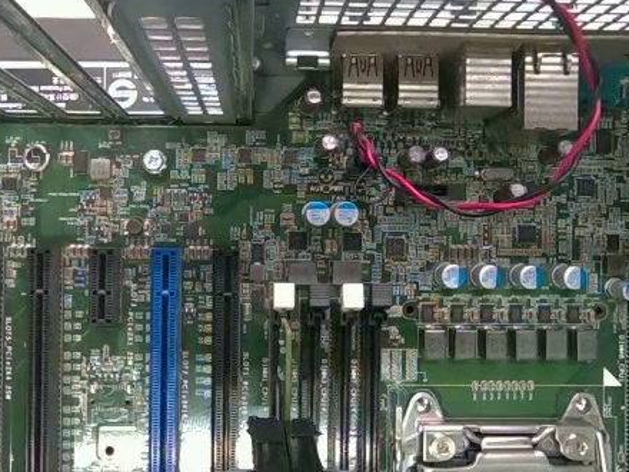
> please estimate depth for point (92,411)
Its depth is about 18.6 centimetres.
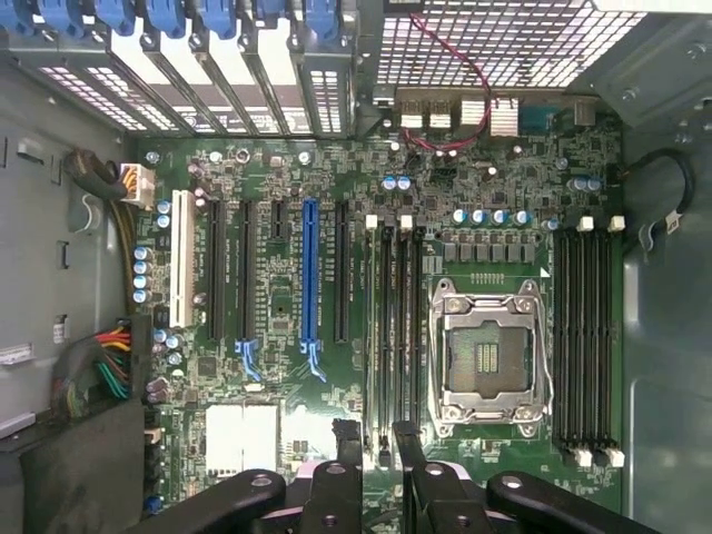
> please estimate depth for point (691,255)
Its depth is about 23.5 centimetres.
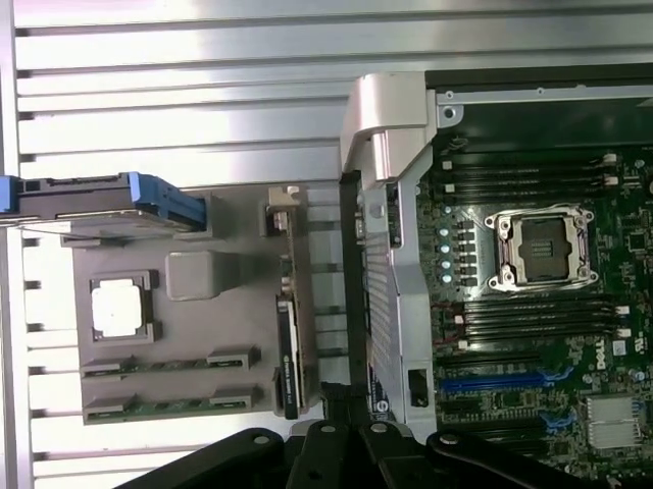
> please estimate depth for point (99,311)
Its depth is about 35.2 centimetres.
